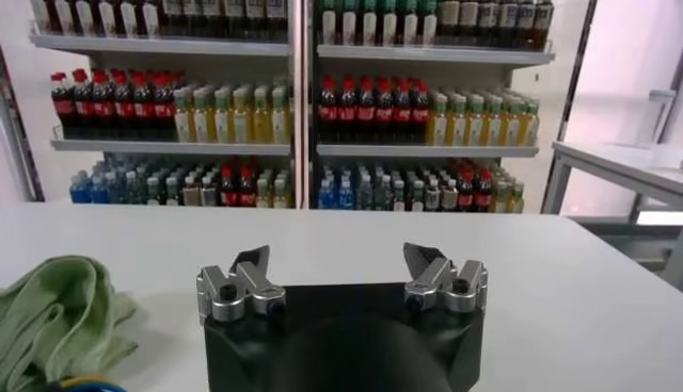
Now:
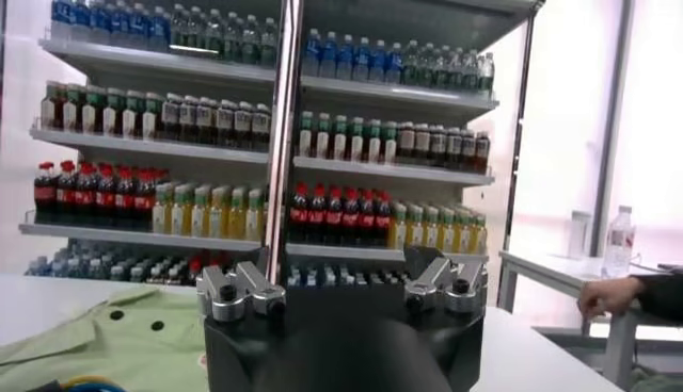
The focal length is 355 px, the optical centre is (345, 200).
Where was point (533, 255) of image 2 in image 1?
[592, 145]
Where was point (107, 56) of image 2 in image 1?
out of view
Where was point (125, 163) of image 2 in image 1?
[138, 67]
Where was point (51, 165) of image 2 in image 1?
[63, 76]
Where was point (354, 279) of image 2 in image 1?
[390, 178]
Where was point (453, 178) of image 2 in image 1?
[503, 59]
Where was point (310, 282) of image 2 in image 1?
[344, 185]
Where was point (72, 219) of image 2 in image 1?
[98, 133]
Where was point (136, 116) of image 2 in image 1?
[135, 10]
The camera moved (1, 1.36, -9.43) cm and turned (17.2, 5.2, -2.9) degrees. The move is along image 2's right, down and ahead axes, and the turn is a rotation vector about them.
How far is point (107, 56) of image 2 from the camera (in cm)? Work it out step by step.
Match in image 1: out of view, so can't triangulate
Depth: about 137.3 cm
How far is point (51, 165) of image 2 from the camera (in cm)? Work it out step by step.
Match in image 1: (63, 76)
Lens distortion: small
Without the rotation = (63, 76) rotated by (-17.2, -5.2, 2.9) degrees = (32, 168)
Disparity in x = 32 - 51 = -19 px
Pixels from centre = 32 - 345 = -313 px
Depth = (focal length * move right - pixels from centre * move ahead) / disparity = (355 * 1 - (-313) * (-9.43)) / (-19) = (355 - 2951.59) / (-19) = -2596.59 / (-19) = 136.7 cm
